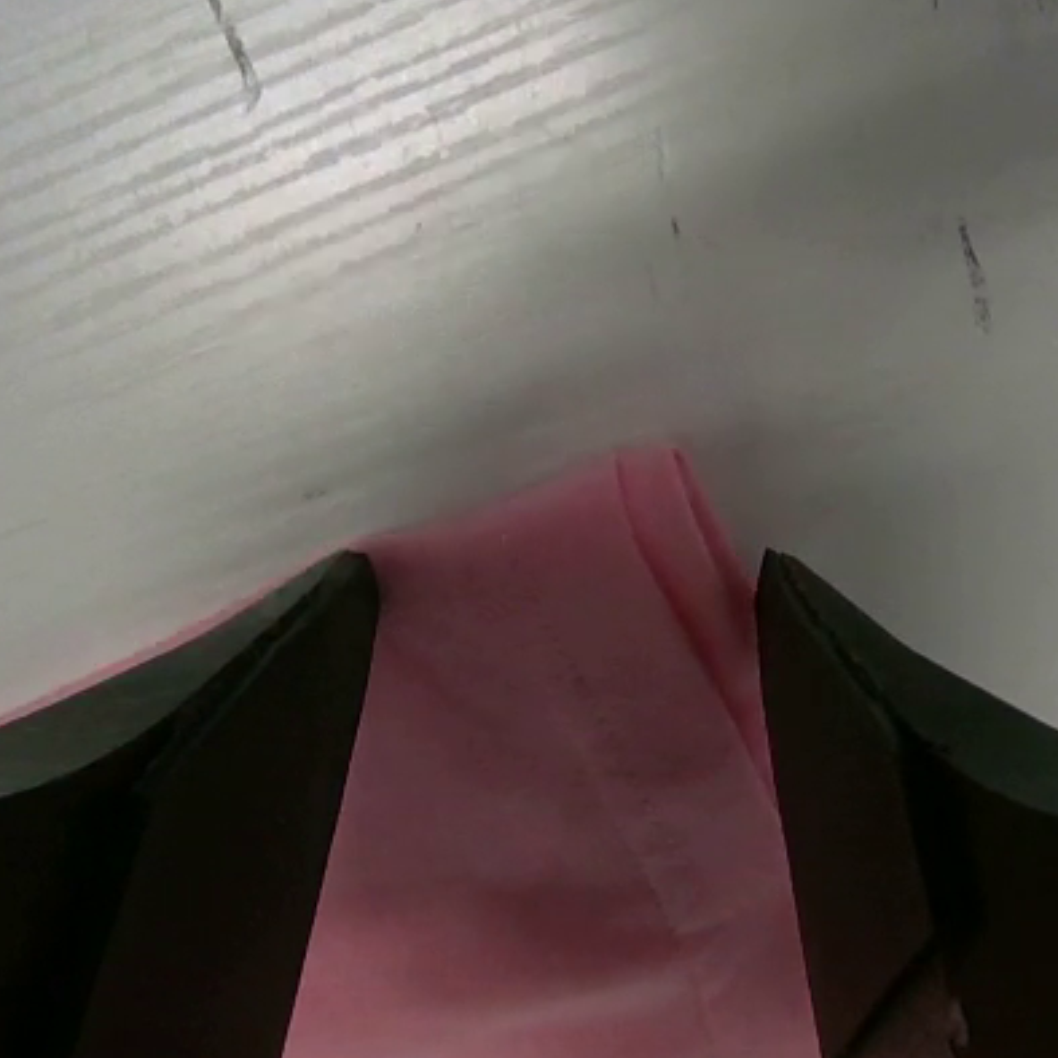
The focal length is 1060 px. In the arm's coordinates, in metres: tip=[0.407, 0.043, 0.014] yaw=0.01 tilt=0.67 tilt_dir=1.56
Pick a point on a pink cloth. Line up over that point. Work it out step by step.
Pink cloth: at (557, 898)
Where the gripper would land: (563, 574)
Gap right in the image ≈ -0.002 m
Gap up in the image ≈ -0.054 m
Image right, in the arm's axes = (cos(yaw), sin(yaw)) = (cos(0.01), sin(0.01)) = (1.000, 0.010)
Image up, in the arm's axes = (-sin(yaw), cos(yaw)) = (-0.010, 1.000)
Move = gap right × image right + gap up × image up = -0.002 × (1.000, 0.010) + (-0.054) × (-0.010, 1.000) = (-0.001, -0.054) m
Goal = tip + move = (0.407, 0.043) + (-0.001, -0.054) = (0.406, -0.011) m
Distance to move = √((-0.001)² + (-0.054)²) = 0.054 m
Lined up already (within 0.02 m)? 0.054 ≥ 0.02, so no
